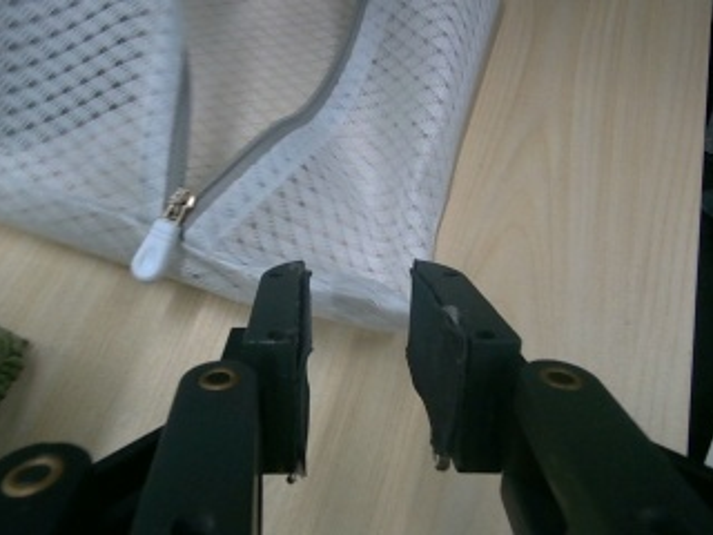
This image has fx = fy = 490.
- what depth is pixel x=357, y=221 at
Don't use digits.
- Seven inches.
- what is distance of the grey zip tape at pixel x=281, y=128 to the camera
Don't use digits.
- Seven inches.
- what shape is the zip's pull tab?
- It's an elongated tab with a rounded end.
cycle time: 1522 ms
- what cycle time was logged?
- The logged cycle time is 1522 ms.
- Give me the depth of pixel x=558, y=513. Don't use digits.
- Two inches.
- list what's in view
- mesh bag, gripper jaws, wood-look surface, green textured item
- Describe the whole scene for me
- A white mesh bag with a partly open zip lies on a light wood-grain surface. Two black gripper jaws reach in from the bottom, close to the bag's edge. A bit of something green and textured shows at the left edge.
